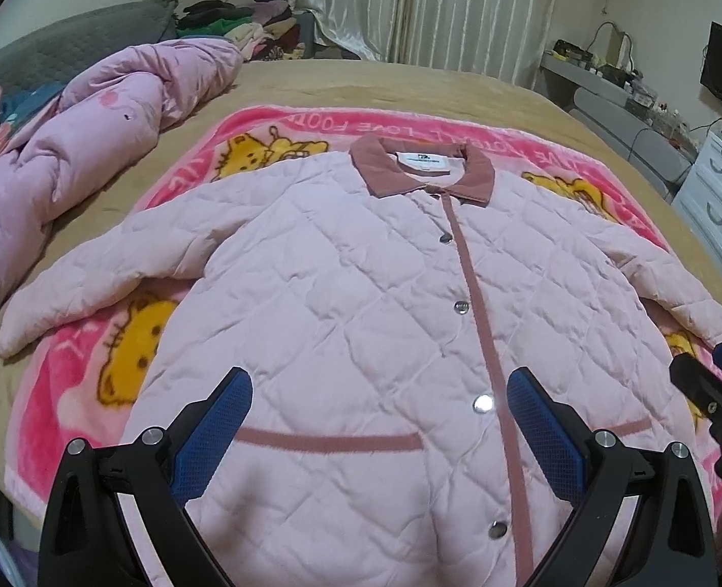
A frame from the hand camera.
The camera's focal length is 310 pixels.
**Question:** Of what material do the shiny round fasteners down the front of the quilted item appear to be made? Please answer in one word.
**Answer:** Metal

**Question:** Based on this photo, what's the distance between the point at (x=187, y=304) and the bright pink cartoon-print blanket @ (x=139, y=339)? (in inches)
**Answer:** roughly 3.2in

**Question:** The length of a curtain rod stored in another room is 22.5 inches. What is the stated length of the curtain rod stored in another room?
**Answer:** 22.5 inches

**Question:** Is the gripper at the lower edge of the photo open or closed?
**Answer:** It is open

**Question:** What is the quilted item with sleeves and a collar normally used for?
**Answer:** Keeping the wearer warm

